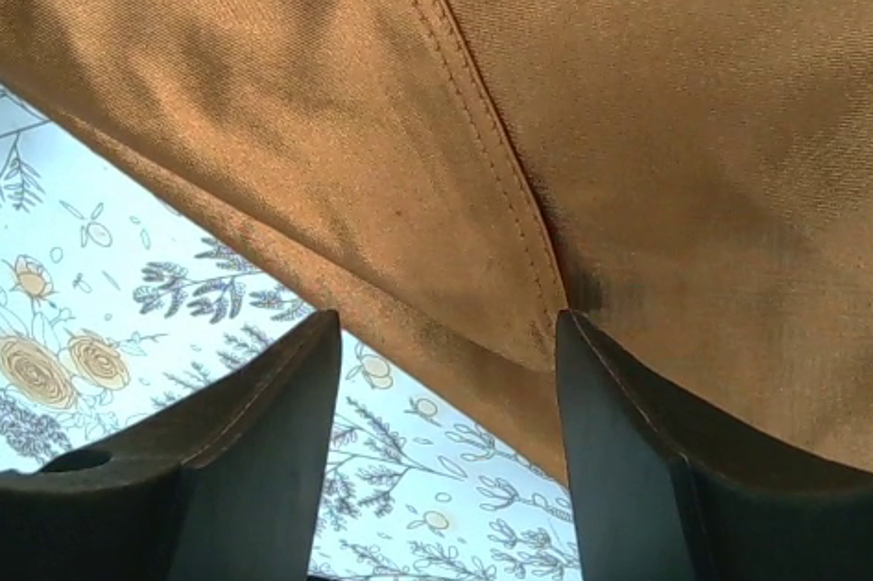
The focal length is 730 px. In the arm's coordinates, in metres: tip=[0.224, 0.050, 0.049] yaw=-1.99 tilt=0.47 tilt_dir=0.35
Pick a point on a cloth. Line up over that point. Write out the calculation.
Cloth: at (667, 59)
Spot straight below the gripper: (492, 247)
Gap right in the image ≈ 0.033 m
Gap up in the image ≈ 0.049 m
Image right, in the arm's axes = (cos(yaw), sin(yaw)) = (cos(-1.99), sin(-1.99)) = (-0.407, -0.913)
Image up, in the arm's axes = (-sin(yaw), cos(yaw)) = (0.913, -0.407)
Move = gap right × image right + gap up × image up = 0.033 × (-0.407, -0.913) + 0.049 × (0.913, -0.407) = (0.031, -0.050) m
Target = tip + move = (0.224, 0.050) + (0.031, -0.050) = (0.255, 0.000) m
Length of the move = √(0.031² + (-0.050)²) = 0.059 m
Lined up before moving (within 0.02 m)? 0.059 ≥ 0.02, so no
